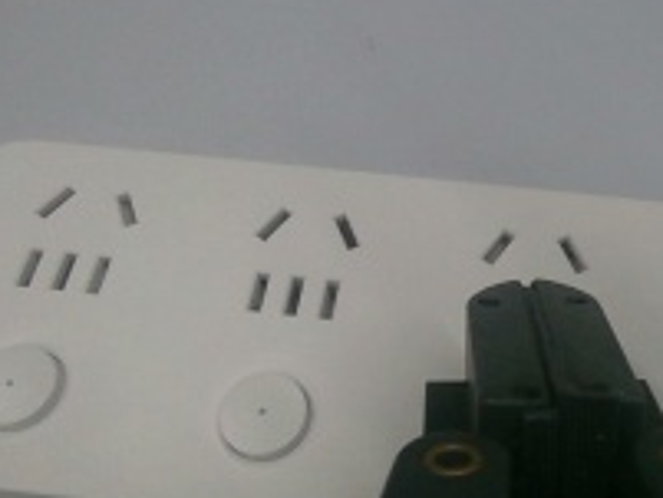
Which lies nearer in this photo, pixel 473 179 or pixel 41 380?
pixel 41 380

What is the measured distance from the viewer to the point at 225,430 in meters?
0.12

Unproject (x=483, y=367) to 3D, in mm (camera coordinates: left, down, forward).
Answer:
(-17, 13, 78)

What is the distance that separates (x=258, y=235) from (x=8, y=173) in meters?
0.05

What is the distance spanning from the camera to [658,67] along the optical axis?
0.19 metres

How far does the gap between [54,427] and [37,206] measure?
45 mm

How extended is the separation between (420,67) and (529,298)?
0.389ft

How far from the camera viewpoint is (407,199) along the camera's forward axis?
0.14m

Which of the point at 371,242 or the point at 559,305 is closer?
the point at 559,305

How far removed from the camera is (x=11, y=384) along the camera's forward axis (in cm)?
12.6

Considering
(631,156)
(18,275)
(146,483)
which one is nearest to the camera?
(146,483)

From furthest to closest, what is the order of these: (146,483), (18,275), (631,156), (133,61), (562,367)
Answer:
(133,61), (631,156), (18,275), (146,483), (562,367)

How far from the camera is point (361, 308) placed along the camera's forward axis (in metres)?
0.13

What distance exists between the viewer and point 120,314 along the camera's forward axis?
0.13 m

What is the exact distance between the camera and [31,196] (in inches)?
5.84

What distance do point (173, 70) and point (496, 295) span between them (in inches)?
5.53

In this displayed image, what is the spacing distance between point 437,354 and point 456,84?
0.10 m

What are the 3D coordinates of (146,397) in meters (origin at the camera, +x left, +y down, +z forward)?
(0.030, 0.025, 0.123)

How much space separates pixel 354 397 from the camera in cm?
11.8

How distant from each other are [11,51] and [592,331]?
190 millimetres

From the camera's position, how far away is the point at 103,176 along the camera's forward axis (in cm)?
14.9

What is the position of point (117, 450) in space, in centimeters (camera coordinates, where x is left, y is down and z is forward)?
(3.3, 3.2, 11.9)

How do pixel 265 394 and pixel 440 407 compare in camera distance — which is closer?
pixel 440 407
